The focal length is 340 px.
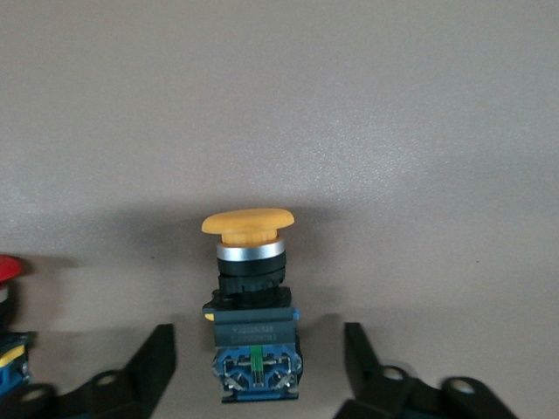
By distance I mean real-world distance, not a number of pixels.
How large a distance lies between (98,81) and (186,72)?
43 millimetres

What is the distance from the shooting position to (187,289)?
0.552 ft

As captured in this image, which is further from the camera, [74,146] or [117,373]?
[74,146]

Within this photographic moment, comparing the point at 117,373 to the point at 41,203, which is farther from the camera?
the point at 41,203

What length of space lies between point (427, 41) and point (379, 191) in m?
0.077

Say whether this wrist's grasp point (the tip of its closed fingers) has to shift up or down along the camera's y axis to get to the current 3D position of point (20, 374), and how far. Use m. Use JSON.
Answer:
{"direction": "down", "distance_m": 0.020}

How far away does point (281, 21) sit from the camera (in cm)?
16.3

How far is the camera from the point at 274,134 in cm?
16.5

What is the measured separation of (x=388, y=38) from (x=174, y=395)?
20.7cm

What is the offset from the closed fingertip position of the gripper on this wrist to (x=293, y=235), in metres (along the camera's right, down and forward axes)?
(0.016, -0.048, 0.004)

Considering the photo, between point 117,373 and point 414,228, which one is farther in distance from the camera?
point 414,228

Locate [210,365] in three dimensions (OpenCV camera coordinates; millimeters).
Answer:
(-36, 78, 170)

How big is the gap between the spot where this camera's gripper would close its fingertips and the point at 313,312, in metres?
0.029

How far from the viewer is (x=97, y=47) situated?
163mm

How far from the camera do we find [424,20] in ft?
0.535

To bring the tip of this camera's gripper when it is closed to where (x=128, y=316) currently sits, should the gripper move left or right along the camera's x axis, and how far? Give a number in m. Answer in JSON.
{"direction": "left", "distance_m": 0.066}

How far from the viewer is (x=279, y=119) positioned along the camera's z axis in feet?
0.541

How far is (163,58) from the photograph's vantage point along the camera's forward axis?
0.163 metres

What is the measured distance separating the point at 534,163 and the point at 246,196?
143 mm

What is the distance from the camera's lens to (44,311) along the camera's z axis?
0.168 meters

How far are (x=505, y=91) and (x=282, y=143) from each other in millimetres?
113

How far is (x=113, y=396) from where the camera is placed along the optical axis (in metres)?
0.099

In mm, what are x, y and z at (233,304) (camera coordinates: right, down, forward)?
(-21, 41, 148)

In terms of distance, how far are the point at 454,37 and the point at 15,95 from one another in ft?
0.710

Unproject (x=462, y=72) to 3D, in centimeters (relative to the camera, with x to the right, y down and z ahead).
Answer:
(8.9, -6.8, 16.4)
